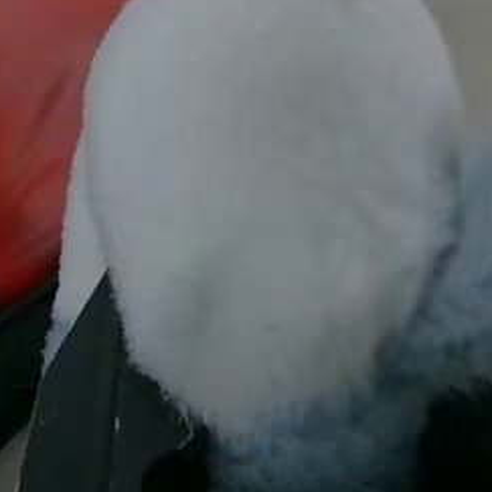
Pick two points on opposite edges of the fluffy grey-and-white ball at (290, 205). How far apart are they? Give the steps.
True size ≈ 4.1 cm
Edge pixels: (109, 31), (471, 379)
Size in the image = √((471 − 109)² + (379 − 31)²) = 502 px
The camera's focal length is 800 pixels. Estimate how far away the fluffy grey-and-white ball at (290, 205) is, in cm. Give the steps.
Distance = focal length × true size / size in the image = 800 × 4.1 / 502 = 6.5 cm
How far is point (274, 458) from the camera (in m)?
0.061
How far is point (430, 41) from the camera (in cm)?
6.8
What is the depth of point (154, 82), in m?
0.065
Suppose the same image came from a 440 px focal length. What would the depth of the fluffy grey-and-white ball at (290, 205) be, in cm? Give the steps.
Distance = focal length × true size / size in the image = 440 × 4.1 / 502 = 3.6 cm
